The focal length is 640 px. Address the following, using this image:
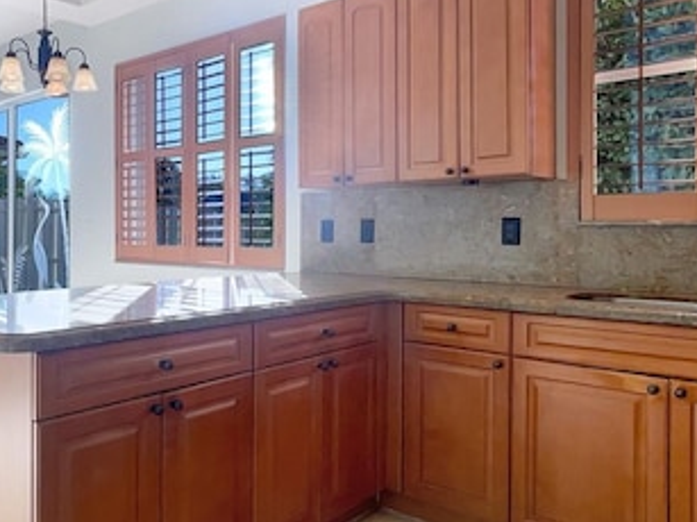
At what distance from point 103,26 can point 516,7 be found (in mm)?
3257

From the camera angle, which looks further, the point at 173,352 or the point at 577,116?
the point at 577,116

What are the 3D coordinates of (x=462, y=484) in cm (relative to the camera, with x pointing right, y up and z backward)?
(40, -84, -246)

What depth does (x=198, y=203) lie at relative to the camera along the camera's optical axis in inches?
161

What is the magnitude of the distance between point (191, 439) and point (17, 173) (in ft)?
16.6

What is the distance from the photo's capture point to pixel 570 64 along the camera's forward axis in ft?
9.19

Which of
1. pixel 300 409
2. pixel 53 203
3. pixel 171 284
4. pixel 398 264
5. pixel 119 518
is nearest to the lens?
pixel 119 518

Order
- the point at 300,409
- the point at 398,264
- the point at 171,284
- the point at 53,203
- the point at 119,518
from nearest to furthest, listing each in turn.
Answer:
the point at 119,518 → the point at 300,409 → the point at 171,284 → the point at 398,264 → the point at 53,203

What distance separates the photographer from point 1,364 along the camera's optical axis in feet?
4.53

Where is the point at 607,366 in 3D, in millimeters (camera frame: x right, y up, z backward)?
(781, -342, -2188)

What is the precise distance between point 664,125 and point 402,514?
176 cm

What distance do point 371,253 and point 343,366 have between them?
104cm

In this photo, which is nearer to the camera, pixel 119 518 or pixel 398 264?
pixel 119 518

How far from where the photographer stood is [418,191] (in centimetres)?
318

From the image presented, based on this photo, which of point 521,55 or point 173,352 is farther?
point 521,55

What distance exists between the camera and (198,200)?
4.08 meters

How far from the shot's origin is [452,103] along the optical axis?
2759 mm

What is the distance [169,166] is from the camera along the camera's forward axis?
13.9ft

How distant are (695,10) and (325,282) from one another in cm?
163

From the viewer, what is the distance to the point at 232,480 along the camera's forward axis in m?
1.87

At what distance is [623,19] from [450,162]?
78cm

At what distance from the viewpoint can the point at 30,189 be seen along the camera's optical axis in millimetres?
5648

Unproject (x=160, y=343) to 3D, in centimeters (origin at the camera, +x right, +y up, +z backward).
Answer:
(-50, -22, -162)
